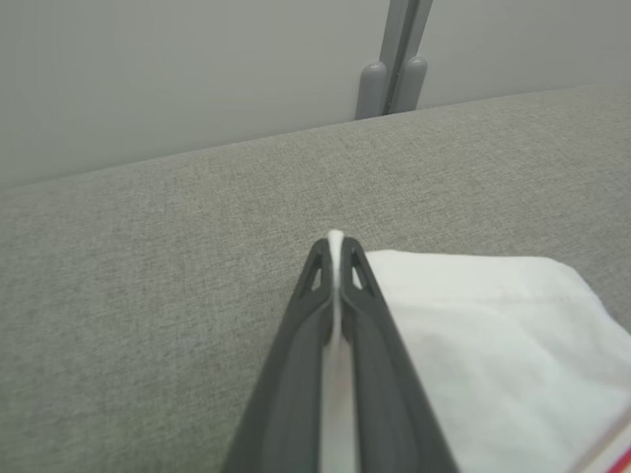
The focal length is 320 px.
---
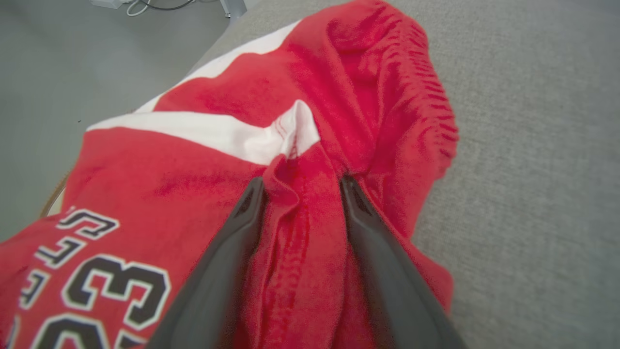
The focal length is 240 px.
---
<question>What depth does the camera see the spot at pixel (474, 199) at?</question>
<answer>About 85 mm.</answer>
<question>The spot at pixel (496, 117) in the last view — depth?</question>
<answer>About 97 mm.</answer>
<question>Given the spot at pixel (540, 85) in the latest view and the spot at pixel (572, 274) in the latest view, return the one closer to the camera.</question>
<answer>I'd say the spot at pixel (572, 274) in the latest view.</answer>
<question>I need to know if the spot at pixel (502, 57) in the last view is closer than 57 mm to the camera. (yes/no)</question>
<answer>No.</answer>
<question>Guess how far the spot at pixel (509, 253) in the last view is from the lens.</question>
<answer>Roughly 76 mm from the viewpoint.</answer>
